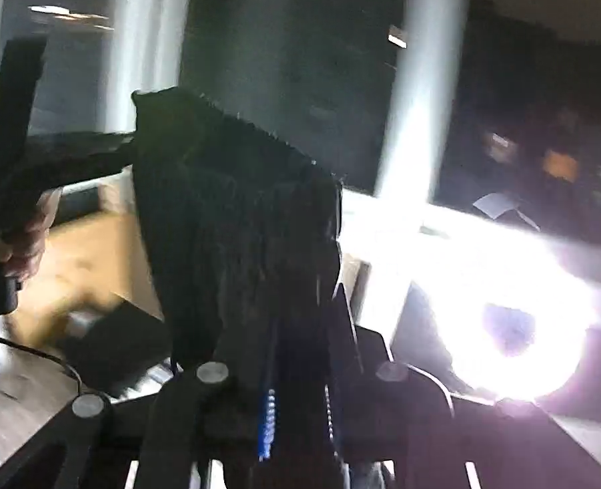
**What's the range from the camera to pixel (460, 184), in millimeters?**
747 mm

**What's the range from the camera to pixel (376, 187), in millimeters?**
828 mm

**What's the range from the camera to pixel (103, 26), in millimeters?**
957 mm

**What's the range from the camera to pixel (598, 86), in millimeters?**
564 mm

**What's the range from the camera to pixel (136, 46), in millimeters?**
962 mm

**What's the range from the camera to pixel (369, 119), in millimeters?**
790 mm

